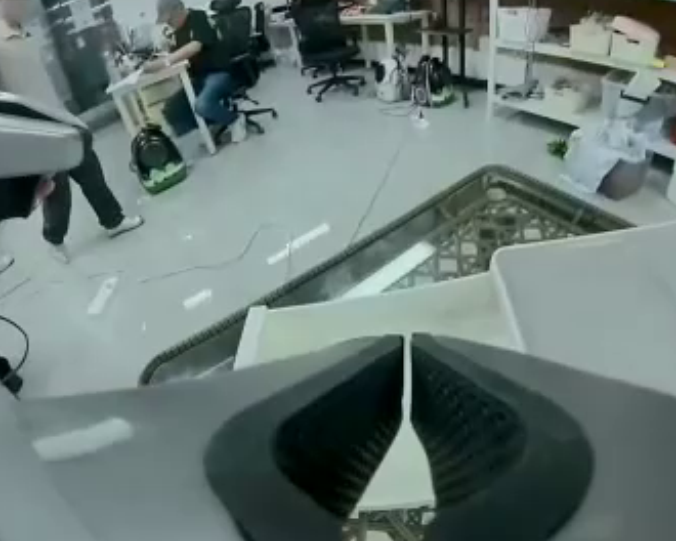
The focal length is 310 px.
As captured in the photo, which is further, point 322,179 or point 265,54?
point 265,54

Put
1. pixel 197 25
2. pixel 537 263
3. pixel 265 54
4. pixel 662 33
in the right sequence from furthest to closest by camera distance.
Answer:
pixel 265 54
pixel 197 25
pixel 662 33
pixel 537 263

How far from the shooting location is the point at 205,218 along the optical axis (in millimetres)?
1796

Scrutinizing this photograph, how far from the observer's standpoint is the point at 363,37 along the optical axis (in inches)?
129.61

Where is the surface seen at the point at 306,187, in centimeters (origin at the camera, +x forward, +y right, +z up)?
(180.0, -19.8, 47.9)

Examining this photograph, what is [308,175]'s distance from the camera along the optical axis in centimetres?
189.2

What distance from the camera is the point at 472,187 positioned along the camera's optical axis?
17.77 inches

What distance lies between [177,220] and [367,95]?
2082 mm

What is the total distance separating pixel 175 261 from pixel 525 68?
2.876m

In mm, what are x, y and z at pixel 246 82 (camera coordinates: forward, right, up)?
(2267, -829, 1491)

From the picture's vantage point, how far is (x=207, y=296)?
139.7cm

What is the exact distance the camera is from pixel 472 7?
1.884m

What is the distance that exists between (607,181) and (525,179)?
1199mm

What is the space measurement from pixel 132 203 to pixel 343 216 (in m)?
1.642

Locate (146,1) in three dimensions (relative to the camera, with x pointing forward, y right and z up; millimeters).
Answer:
(3257, -3134, 3629)

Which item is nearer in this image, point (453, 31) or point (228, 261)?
point (228, 261)

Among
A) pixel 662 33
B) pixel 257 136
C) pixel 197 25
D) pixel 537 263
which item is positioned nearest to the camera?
pixel 537 263

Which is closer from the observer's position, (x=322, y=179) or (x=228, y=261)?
(x=228, y=261)

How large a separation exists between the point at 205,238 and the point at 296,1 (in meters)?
2.876

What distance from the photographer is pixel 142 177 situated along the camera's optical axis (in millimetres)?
2000

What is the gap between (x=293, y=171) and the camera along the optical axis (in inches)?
77.09

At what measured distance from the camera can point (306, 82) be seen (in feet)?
11.151

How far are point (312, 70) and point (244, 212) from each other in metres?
3.127
